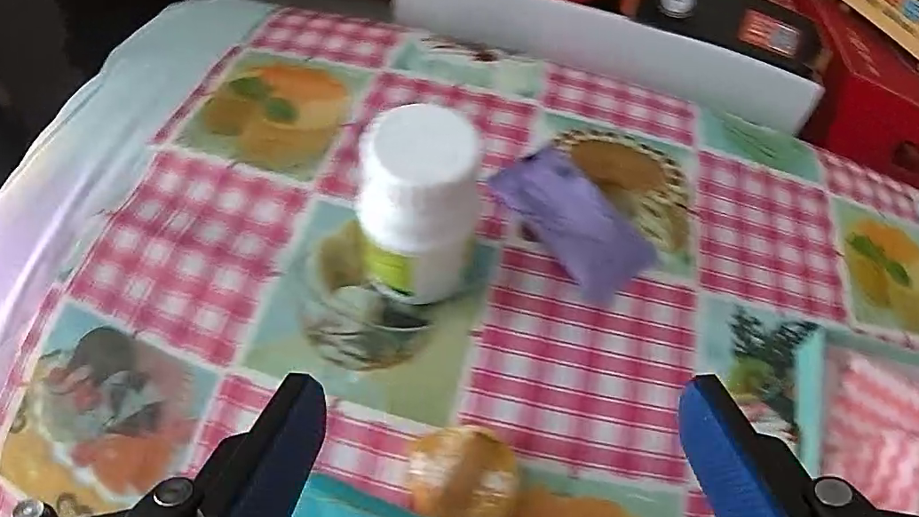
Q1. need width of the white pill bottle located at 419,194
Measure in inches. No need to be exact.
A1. around 2 inches

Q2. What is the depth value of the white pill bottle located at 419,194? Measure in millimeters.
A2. around 219 millimeters

